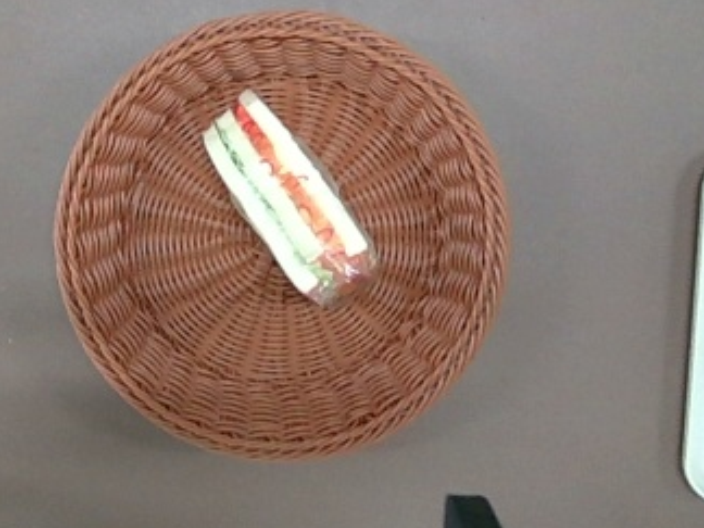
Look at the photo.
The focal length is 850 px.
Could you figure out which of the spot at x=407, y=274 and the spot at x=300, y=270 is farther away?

The spot at x=407, y=274

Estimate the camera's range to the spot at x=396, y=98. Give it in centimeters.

56 centimeters

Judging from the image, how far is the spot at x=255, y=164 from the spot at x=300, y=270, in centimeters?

8 centimeters

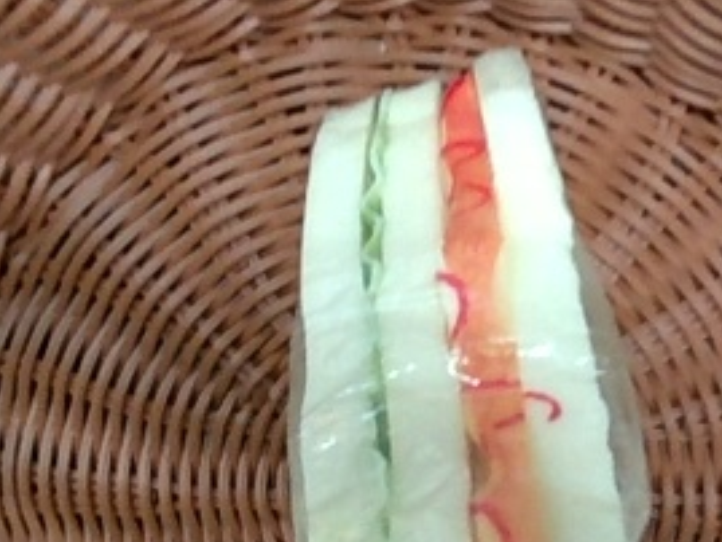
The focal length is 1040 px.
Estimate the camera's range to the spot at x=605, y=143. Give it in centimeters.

23 centimeters

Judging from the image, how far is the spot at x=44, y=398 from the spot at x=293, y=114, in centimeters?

9 centimeters

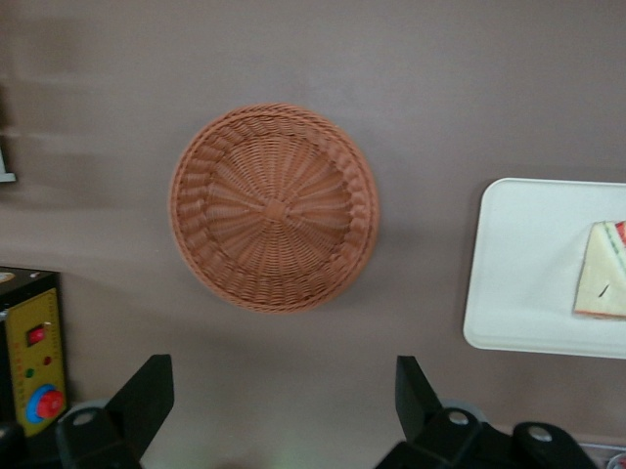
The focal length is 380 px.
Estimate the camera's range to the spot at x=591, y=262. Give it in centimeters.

56 centimeters

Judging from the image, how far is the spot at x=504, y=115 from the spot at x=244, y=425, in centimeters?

65 centimeters

